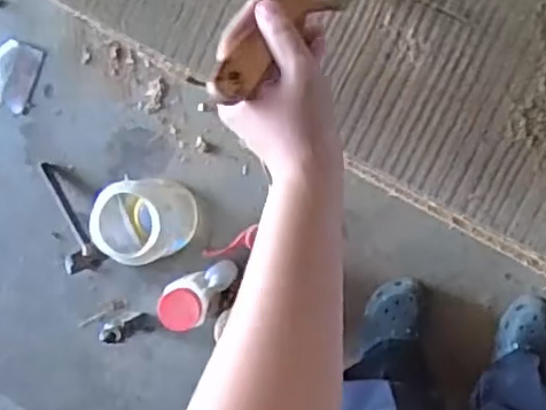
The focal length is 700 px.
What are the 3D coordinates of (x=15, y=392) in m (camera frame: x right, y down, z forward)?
(-0.433, 0.314, 1.235)

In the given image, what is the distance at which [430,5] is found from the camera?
50.6 cm

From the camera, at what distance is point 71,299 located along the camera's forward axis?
120.6cm

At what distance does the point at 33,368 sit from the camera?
1.236 meters

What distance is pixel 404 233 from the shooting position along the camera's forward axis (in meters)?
1.095

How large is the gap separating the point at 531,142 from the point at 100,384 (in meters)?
0.903

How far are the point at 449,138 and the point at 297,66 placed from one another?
14.6 cm

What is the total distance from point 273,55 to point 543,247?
24.4cm

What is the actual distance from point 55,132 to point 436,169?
0.803 metres

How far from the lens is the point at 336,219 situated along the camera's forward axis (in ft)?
1.401

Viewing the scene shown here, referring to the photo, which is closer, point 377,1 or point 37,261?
point 377,1

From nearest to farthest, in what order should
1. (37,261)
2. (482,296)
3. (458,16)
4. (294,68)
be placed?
(294,68)
(458,16)
(482,296)
(37,261)

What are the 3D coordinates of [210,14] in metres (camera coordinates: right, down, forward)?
(-0.047, -0.143, 0.529)

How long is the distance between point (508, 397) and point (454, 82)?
2.026 ft

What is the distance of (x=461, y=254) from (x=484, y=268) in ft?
0.142

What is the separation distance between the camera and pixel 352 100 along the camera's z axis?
1.709 ft

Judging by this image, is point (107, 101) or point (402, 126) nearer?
point (402, 126)

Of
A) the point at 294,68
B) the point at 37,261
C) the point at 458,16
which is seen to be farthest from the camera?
the point at 37,261

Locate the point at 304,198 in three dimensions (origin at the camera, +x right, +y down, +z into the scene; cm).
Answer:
(1.8, -0.4, 41.0)

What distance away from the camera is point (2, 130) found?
1.168 meters

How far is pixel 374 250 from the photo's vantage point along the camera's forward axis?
1110 millimetres

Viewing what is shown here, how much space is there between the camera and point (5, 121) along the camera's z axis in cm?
116.4
